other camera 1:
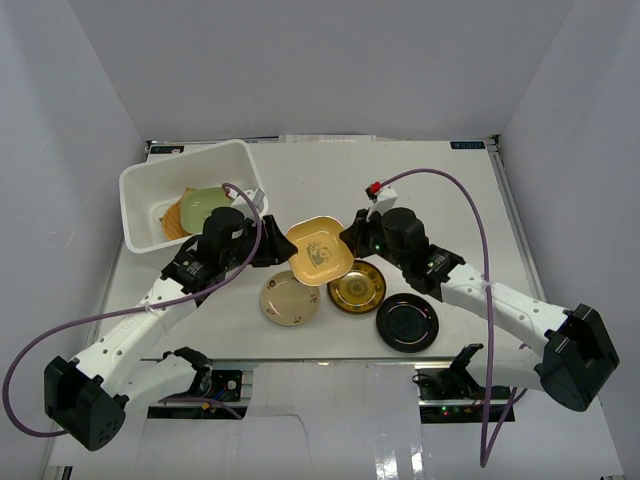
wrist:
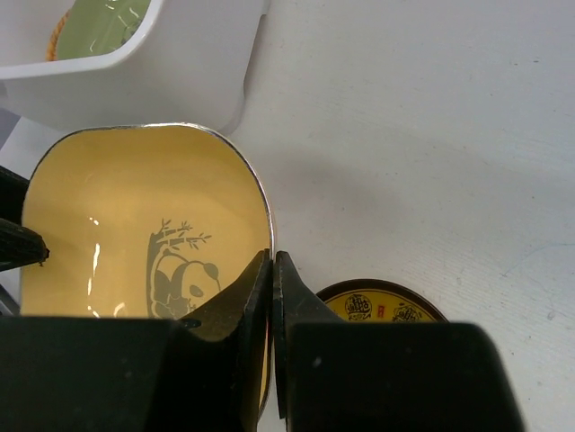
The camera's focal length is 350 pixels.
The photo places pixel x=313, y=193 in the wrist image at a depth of 14 inches.
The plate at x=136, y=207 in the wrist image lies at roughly 8 inches from the camera.
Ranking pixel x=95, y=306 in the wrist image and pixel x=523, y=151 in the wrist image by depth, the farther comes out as pixel x=523, y=151 in the wrist image.
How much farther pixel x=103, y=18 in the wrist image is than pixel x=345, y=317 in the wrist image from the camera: 4 inches.
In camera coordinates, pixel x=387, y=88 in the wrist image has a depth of 14 inches.
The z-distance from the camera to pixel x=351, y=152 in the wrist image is 14 inches.
